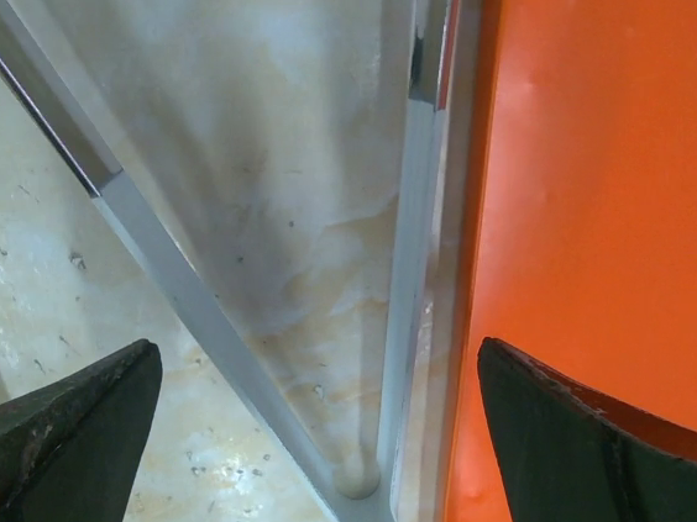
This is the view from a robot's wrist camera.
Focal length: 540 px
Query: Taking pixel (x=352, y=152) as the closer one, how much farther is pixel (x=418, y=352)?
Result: About 28 mm.
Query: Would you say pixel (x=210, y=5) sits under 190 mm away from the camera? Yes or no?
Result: Yes.
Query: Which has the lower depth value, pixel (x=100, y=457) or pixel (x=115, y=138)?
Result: Pixel (x=100, y=457).
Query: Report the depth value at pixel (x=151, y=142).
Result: About 139 mm.
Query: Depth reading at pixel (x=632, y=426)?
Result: About 88 mm.
